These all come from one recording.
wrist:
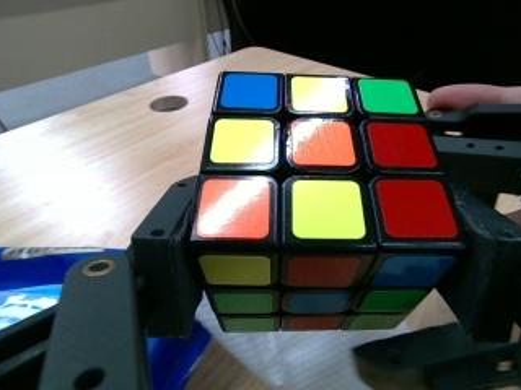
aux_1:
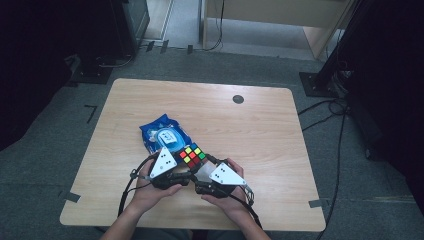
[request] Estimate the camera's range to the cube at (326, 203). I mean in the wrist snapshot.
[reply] approx. 6.8 centimetres
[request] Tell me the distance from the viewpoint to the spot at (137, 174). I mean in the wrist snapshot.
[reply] approx. 34.5 centimetres
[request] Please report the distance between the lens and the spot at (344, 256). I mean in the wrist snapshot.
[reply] approx. 6.5 centimetres
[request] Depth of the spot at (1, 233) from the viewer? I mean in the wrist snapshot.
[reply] approx. 28.9 centimetres
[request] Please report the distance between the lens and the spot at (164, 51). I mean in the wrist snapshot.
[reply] approx. 181.6 centimetres
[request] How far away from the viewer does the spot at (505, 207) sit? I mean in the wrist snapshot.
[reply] approx. 28.9 centimetres
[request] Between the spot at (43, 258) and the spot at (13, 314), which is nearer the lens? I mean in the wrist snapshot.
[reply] the spot at (13, 314)
